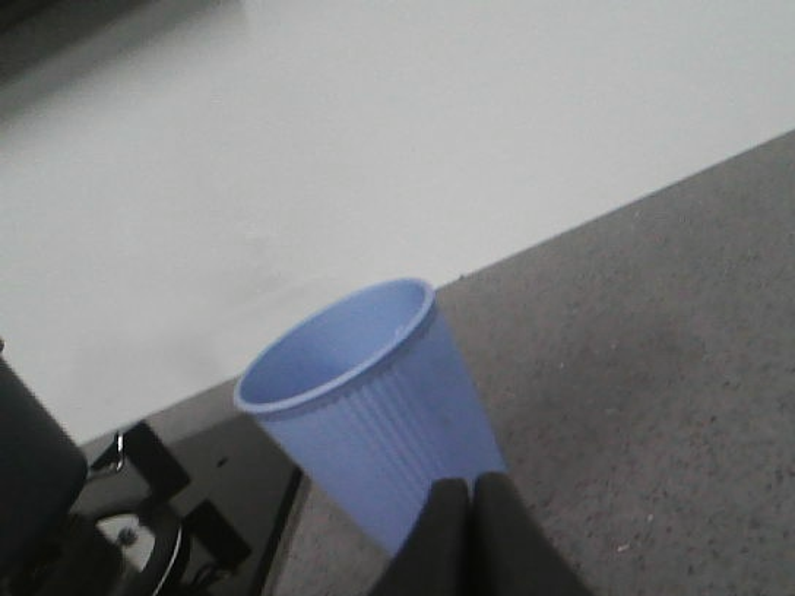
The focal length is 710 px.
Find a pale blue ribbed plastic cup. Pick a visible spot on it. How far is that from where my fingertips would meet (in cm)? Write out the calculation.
Where the fingertips would meet: pixel (477, 529), depth ≈ 11.7 cm
Pale blue ribbed plastic cup: pixel (366, 393), depth ≈ 23.1 cm
Forward = object depth - fingertip depth = 23.1 - 11.7 = 11.4 cm
Right of the fingertips ≈ -3.5 cm
Down from the fingertips ≈ -1.3 cm
Distance = sqrt(forward^2 + right^2 + down^2) = sqrt(11.4^2 + (-3.5)^2 + (-1.3)^2) = 12.0 cm
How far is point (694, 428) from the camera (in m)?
0.30
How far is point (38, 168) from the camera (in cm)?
54.5
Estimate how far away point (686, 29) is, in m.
0.52
